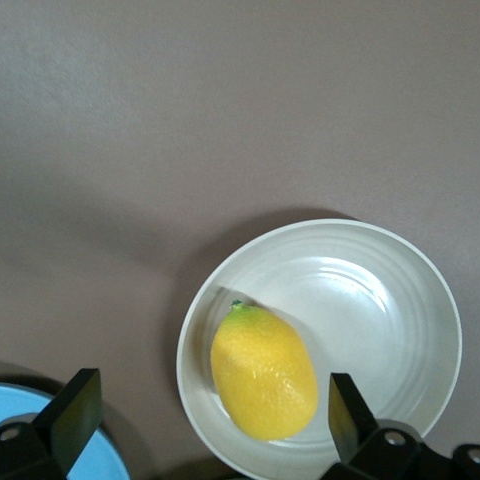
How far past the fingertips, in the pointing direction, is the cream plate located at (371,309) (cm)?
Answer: 11.6 cm forward.
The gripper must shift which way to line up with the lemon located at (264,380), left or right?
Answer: Right, that's it.
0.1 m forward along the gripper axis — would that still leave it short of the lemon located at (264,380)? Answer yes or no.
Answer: no
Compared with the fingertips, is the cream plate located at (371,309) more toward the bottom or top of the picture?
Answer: The cream plate located at (371,309) is nearer the top of the picture than the fingertips.
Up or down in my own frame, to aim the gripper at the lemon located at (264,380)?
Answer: It's down in the gripper's frame.
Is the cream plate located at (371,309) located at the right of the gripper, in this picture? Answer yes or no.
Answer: yes
